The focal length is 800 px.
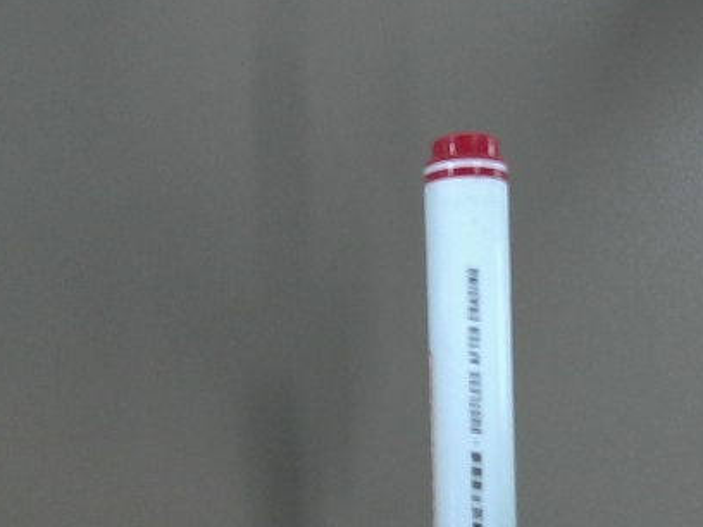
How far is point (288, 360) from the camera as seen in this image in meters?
0.249

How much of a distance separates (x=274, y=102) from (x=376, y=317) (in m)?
0.078

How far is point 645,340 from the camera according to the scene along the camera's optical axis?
244 millimetres

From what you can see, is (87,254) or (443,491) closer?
(443,491)

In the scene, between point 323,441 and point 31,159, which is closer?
point 323,441

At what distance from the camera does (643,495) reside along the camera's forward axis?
0.234 meters

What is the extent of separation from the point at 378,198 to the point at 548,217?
5.5cm

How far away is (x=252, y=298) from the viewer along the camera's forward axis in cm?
25.4

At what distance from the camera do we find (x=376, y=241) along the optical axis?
0.838ft

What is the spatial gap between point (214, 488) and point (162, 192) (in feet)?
0.310

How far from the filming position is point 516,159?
0.848ft

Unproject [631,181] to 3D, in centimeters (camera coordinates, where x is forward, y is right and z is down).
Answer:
(25.4, 9.0, -2.7)

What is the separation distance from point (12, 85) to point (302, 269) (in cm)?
11.1

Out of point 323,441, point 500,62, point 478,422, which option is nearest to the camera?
point 478,422

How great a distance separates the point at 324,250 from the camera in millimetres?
256

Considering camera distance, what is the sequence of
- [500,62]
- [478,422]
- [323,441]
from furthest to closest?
[500,62], [323,441], [478,422]

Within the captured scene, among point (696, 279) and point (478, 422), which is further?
point (696, 279)

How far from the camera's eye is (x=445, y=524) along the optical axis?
0.125 meters

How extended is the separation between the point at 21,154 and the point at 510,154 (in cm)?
15.6

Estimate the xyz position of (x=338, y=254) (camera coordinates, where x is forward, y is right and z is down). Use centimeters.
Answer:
(25.5, -0.4, -0.3)

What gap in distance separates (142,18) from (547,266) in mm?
155

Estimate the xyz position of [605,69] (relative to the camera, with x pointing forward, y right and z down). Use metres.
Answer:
(0.263, 0.084, -0.064)

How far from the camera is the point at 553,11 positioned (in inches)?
10.55
